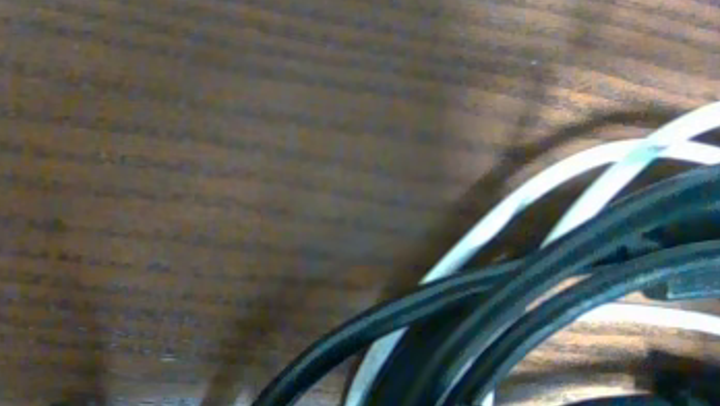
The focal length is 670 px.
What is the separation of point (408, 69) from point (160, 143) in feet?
0.131

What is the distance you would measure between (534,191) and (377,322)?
1.36 inches

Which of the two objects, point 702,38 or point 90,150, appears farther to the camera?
point 702,38

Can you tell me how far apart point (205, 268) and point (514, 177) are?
0.054 meters

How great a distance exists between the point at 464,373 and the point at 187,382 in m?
0.043

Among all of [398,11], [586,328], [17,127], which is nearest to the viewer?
[17,127]

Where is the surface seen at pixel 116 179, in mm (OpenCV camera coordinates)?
(-34, -3, 90)

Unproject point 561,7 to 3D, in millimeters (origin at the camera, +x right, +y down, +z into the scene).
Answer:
(32, -32, 116)

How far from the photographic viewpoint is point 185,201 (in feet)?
0.309

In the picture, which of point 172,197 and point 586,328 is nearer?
point 172,197

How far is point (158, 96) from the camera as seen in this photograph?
91 millimetres

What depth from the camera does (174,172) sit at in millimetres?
93

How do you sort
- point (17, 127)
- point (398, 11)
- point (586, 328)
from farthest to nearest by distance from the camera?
point (586, 328) > point (398, 11) > point (17, 127)

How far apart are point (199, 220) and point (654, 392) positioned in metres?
0.093

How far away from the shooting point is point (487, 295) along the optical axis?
0.348 ft

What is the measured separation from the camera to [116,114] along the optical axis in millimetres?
89

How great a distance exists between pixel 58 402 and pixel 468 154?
7.3cm

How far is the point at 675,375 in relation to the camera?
136mm

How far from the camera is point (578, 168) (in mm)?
115

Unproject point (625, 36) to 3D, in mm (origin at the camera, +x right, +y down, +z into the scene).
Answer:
(45, -28, 122)

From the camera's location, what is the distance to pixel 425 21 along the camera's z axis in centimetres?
10.6

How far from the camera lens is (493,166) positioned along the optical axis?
115 mm

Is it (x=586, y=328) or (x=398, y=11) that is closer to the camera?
(x=398, y=11)
